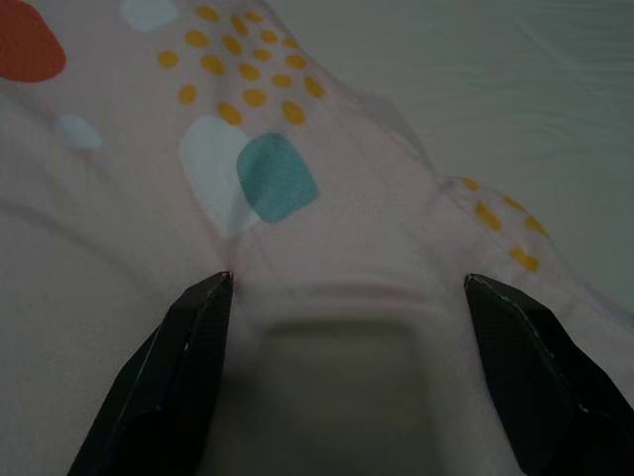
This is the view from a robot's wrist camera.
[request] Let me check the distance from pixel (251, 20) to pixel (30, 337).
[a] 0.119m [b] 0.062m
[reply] [a] 0.119m
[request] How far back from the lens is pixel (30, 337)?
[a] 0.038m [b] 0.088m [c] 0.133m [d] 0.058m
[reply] [b] 0.088m
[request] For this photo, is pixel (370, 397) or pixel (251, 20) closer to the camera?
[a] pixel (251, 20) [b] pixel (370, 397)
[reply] [b] pixel (370, 397)
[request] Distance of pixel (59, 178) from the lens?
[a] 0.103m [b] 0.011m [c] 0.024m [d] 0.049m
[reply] [a] 0.103m
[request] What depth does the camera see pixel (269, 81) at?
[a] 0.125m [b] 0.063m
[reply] [a] 0.125m
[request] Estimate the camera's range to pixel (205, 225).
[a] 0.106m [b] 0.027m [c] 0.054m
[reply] [a] 0.106m
